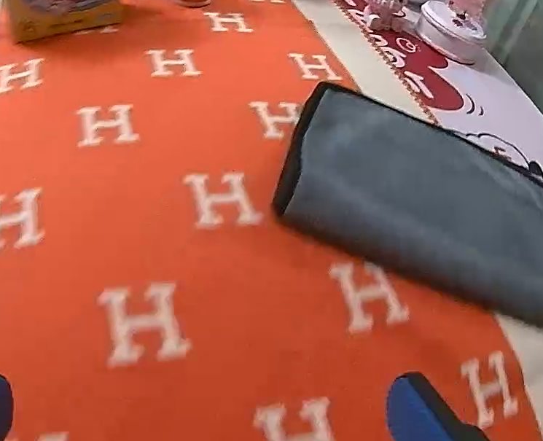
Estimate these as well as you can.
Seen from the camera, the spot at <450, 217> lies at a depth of 35.0 cm.
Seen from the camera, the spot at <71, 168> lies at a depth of 30.6 cm.
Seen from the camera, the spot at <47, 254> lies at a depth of 26.0 cm.
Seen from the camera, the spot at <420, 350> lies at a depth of 28.4 cm.
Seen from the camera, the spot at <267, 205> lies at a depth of 32.6 cm.
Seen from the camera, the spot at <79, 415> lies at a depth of 20.8 cm.
